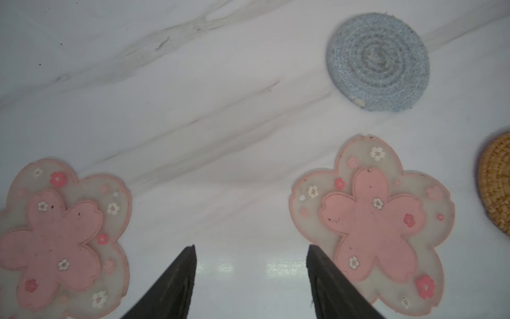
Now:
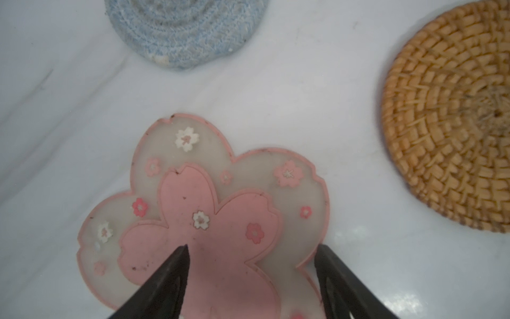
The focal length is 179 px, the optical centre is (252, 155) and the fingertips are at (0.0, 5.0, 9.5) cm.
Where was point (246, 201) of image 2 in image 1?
[407, 200]
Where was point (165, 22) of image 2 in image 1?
[367, 82]
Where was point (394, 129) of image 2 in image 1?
[486, 180]
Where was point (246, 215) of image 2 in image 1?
[406, 208]
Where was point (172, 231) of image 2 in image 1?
[358, 204]
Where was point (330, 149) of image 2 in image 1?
[450, 183]
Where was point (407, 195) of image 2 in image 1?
[486, 217]
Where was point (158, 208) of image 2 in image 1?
[352, 188]
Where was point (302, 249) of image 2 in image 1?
[435, 238]
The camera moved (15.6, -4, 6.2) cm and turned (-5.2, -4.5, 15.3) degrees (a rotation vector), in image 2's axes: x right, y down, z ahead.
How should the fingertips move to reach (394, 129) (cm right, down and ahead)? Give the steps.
In image 1: (486, 180)
Lens distortion: small
With the camera's turn undone = (486, 180) rotated by (5.2, 4.5, -15.3) degrees = (526, 93)
Shift in x = 526 - 394 = 132 px
Pixels from centre = 526 - 252 = 274 px
Depth = (focal length * move right - pixels from centre * move ahead) / shift = (179 * 15.6 - 274 * 6.2) / 132 = (2792.4 - 1698.8) / 132 = 1093.6 / 132 = 8.3 cm
Right of the camera = (x - centre x) * depth / focal length = (394 - 252) * 8.3 / 179 = 6.6 cm
Down from the camera = (y - centre y) * depth / focal length = (129 - 155) * 8.3 / 179 = -1.2 cm
From the fingertips = (right, down, depth) - fingertips = (6.6, -1.2, 8.3) - (0.0, 5.0, 9.5) = (6.6, -6.2, -1.2) cm
Between the fingers? no
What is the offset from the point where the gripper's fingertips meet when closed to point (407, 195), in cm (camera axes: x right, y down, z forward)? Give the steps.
In image 1: (486, 217)
Lens distortion: small
With the camera's turn undone = (486, 217) rotated by (5.2, 4.5, -15.3) degrees = (532, 134)
Shift in x = 532 - 407 = 125 px
Pixels from centre = 532 - 252 = 280 px
Depth = (focal length * move right - pixels from centre * move ahead) / shift = (179 * 15.6 - 280 * 6.2) / 125 = (2792.4 - 1736) / 125 = 1056.4 / 125 = 8.5 cm
Right of the camera = (x - centre x) * depth / focal length = (407 - 252) * 8.5 / 179 = 7.4 cm
Down from the camera = (y - centre y) * depth / focal length = (195 - 155) * 8.5 / 179 = 1.9 cm
From the fingertips = (right, down, depth) - fingertips = (7.4, 1.9, 8.5) - (0.0, 5.0, 9.5) = (7.4, -3.1, -1.0) cm
Between the fingers? no
